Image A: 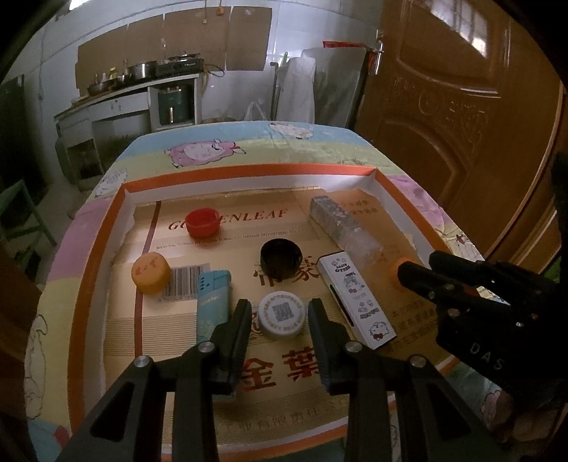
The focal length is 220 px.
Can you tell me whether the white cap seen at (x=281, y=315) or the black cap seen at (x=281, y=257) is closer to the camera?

the white cap

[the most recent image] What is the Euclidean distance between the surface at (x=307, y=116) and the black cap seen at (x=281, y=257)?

50.9 in

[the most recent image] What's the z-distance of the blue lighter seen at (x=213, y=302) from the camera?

4.7 in

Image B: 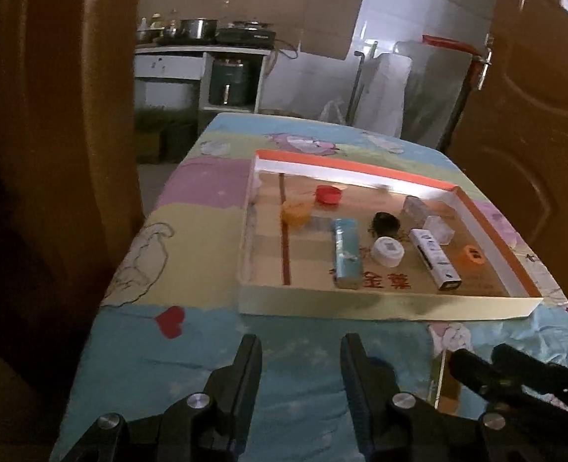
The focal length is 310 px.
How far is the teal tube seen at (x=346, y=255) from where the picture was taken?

10.0 in

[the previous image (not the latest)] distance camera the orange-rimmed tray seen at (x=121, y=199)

6.7 in

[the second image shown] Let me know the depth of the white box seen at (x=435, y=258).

10.6 in

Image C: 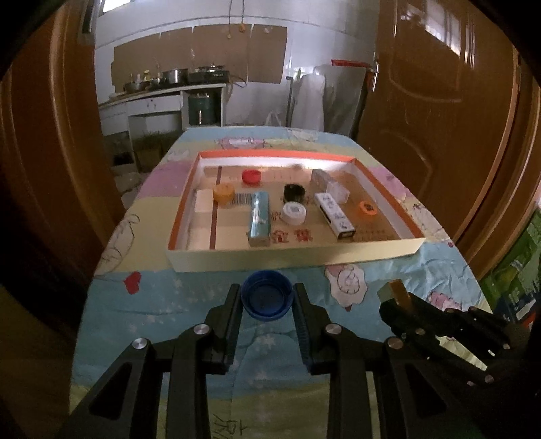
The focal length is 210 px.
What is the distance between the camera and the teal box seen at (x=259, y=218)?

9.1 in

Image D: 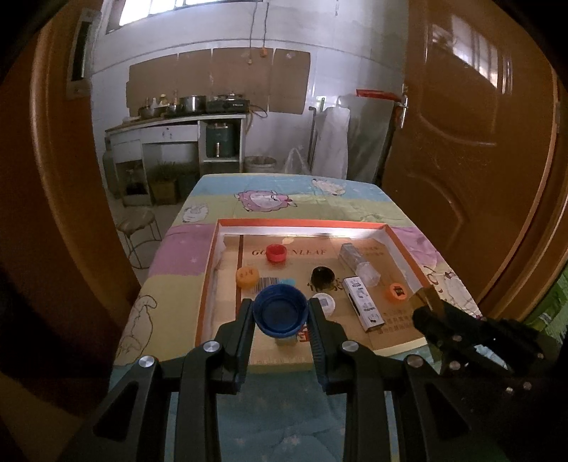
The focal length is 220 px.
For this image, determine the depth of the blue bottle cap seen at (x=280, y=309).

4.6 in

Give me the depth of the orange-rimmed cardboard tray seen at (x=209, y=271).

10.1 in

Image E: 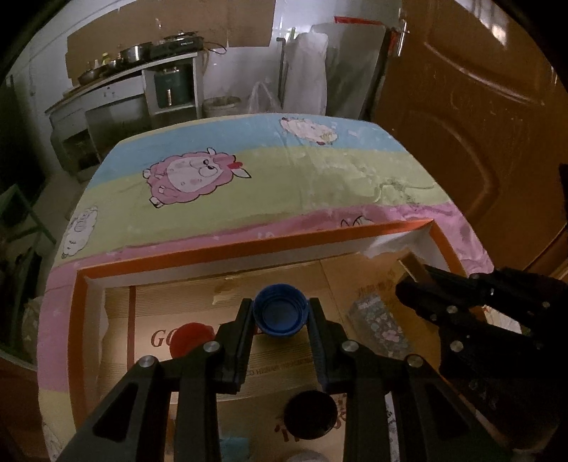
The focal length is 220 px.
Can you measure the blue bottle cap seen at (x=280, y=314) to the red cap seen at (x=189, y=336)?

2.2 in

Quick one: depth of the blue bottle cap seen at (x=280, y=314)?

4.5 in

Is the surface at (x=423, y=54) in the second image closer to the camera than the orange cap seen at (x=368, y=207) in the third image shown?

no

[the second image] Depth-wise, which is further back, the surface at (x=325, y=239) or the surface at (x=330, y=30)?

the surface at (x=330, y=30)

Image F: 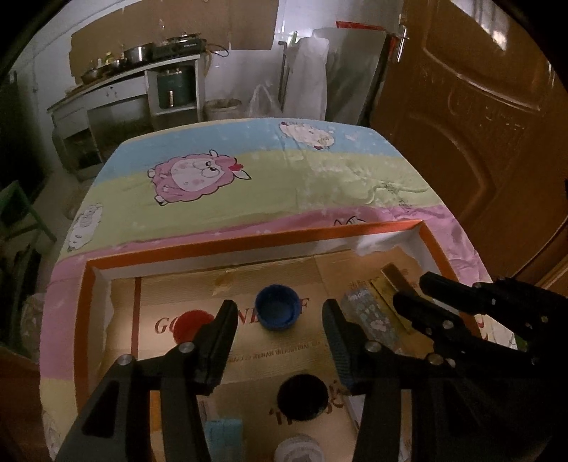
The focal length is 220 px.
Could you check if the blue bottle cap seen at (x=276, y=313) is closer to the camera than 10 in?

yes

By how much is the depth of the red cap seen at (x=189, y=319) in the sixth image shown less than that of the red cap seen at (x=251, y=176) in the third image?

6.9 in

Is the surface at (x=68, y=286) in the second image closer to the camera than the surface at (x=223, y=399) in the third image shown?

no

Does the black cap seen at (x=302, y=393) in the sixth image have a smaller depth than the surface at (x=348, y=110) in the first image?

yes

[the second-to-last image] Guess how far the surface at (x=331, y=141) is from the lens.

11.6 in

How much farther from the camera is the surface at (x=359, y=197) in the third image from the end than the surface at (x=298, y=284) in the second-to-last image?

15.2 in

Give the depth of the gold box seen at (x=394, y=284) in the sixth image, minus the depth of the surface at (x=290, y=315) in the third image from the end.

1.3 in

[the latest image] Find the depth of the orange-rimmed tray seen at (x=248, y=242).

5.8 in

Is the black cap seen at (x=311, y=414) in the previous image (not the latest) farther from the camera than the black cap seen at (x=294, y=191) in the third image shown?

no

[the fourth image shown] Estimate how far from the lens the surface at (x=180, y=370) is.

2.5 in

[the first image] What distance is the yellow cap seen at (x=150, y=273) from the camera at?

5.0 in

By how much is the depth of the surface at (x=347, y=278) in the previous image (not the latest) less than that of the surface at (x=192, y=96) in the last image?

36.0 in

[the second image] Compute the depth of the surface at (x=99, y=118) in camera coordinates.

6.9 in

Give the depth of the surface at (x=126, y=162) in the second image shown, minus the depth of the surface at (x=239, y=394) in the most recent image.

4.8 in

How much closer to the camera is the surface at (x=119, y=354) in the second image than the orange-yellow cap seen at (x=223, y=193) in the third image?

3.8 in

